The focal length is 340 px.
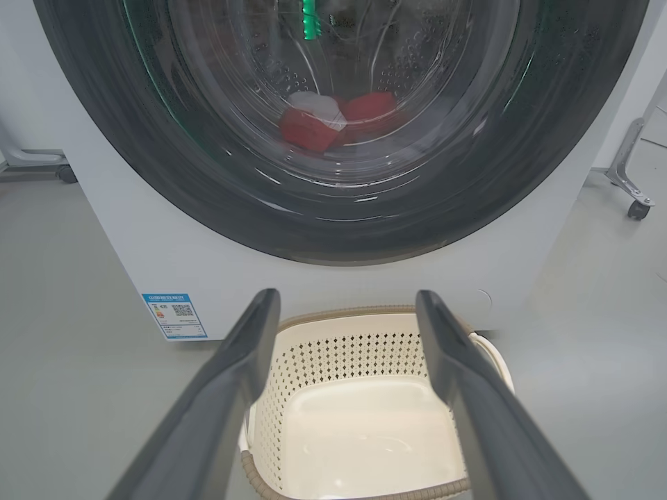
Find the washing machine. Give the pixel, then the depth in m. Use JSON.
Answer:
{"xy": [139, 235], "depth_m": 0.423}

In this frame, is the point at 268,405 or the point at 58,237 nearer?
the point at 268,405

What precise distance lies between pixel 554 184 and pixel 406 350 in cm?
29.3

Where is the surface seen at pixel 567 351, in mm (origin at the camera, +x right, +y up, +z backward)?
(404, -175, -565)

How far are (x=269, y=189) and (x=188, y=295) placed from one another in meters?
0.227

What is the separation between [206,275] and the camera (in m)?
0.467

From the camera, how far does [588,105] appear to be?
0.940 ft

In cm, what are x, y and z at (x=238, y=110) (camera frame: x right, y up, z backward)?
(-10.0, 14.8, -36.4)

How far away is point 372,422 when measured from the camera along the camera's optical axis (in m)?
0.473

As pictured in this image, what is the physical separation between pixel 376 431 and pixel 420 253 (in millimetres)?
257

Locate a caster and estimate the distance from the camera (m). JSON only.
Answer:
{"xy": [639, 211], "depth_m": 0.863}

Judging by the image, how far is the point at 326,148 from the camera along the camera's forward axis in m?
0.417

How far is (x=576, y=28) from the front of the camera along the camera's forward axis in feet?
0.843

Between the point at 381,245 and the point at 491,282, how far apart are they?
0.212 metres

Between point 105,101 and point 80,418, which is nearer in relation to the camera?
point 105,101

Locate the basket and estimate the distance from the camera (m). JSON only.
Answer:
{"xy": [340, 347], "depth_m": 0.482}

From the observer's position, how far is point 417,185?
363mm

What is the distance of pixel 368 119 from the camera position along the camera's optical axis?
1.361 ft

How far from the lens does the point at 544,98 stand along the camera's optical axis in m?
0.293

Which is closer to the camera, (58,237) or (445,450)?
(445,450)
